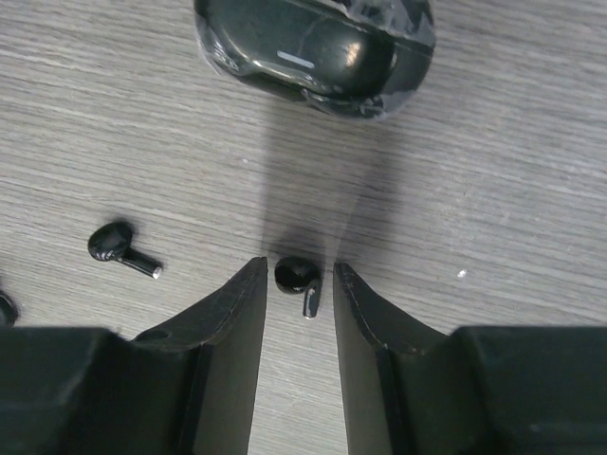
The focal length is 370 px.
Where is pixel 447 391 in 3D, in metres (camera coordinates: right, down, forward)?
(0.015, 0.018, 0.040)

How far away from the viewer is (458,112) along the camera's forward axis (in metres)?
0.118

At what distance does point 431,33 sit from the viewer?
94 mm

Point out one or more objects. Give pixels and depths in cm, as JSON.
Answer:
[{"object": "wood-grain table", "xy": [493, 190], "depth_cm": 12.7}, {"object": "closed black case", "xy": [314, 48], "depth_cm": 9.5}]

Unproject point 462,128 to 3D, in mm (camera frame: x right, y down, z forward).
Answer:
(51, -32, 120)

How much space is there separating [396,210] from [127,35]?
0.367ft

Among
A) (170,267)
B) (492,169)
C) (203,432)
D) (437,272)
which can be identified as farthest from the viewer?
(170,267)

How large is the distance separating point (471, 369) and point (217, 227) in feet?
0.427

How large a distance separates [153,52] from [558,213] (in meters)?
0.150

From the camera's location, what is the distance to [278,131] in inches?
5.15

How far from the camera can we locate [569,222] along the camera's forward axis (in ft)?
0.419

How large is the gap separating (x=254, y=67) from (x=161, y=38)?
0.150 ft

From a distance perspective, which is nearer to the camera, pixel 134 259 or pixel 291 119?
pixel 291 119

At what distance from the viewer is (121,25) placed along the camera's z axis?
0.124 metres

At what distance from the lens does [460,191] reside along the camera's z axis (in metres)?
0.129

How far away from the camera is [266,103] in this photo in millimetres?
127

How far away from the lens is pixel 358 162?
0.430 ft
